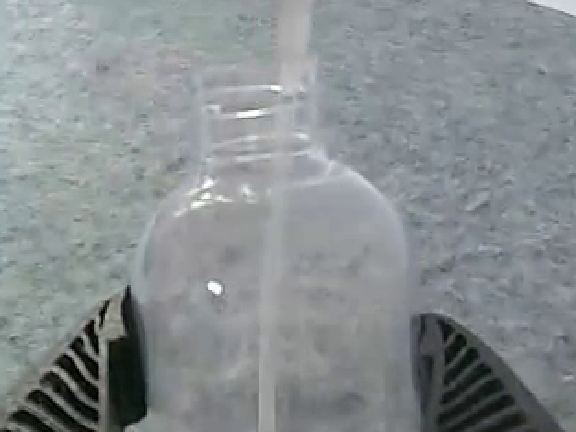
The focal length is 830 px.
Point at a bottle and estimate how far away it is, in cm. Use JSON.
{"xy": [289, 269], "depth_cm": 12.3}
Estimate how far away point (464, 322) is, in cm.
29.3
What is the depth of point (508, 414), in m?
0.10
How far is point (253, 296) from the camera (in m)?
0.12
